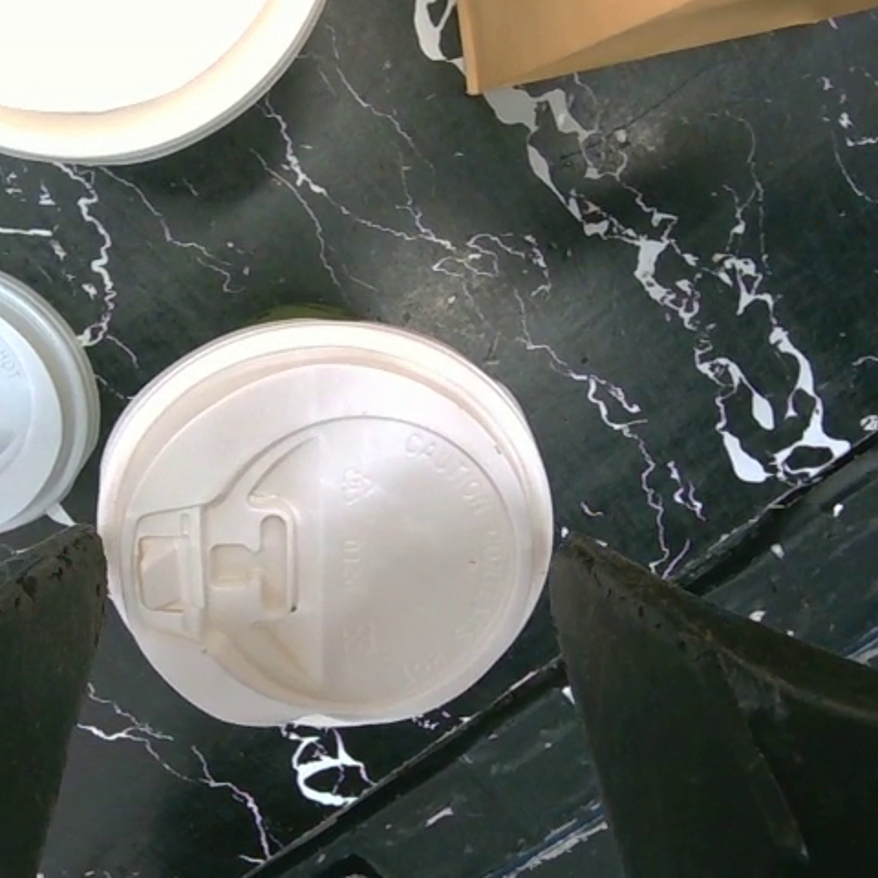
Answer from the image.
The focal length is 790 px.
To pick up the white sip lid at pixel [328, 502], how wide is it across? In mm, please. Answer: roughly 84 millimeters
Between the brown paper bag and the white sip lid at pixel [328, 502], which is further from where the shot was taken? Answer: the brown paper bag
